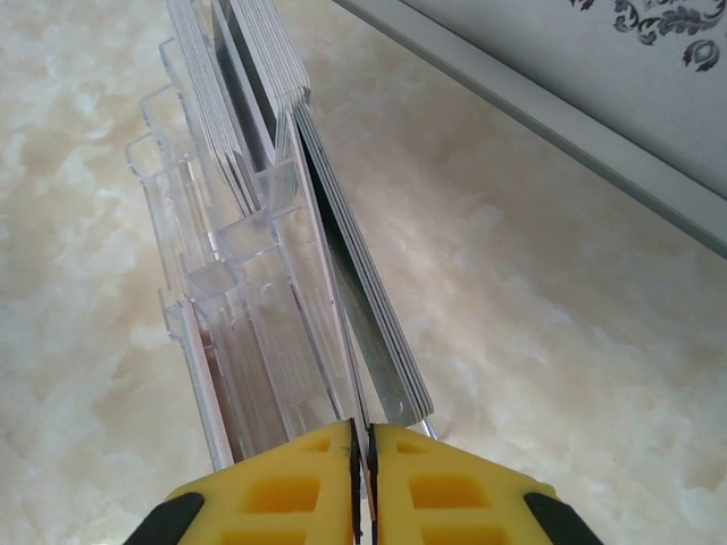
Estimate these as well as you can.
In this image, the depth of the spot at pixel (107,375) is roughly 236 mm.
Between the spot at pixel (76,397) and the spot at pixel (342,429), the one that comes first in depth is the spot at pixel (342,429).
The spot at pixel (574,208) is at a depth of 221 mm.
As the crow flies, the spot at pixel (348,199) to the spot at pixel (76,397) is 180 mm.
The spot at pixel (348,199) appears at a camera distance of 242 mm.
